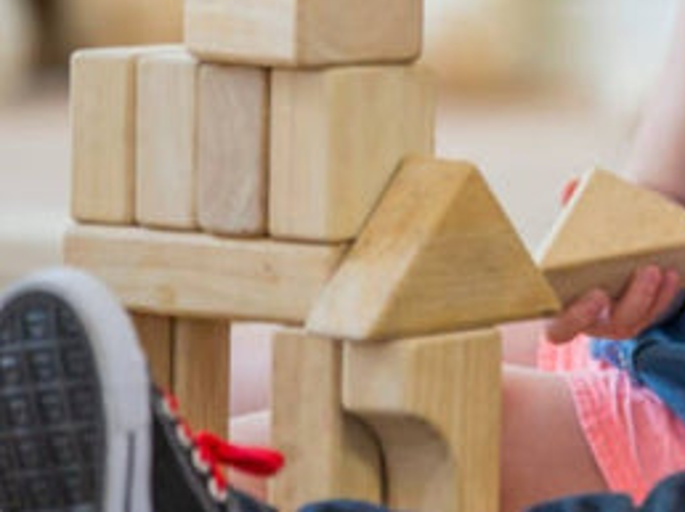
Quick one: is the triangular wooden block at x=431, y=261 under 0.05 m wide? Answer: no
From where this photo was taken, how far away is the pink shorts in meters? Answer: around 1.77 m
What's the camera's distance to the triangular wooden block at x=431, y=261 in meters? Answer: around 1.58 m
